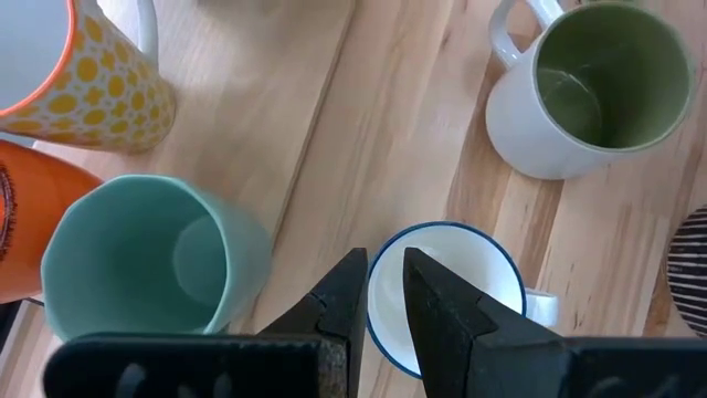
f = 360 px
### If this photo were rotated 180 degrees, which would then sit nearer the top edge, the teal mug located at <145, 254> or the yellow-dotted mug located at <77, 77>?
the teal mug

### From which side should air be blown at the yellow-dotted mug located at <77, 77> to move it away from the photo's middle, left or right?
right

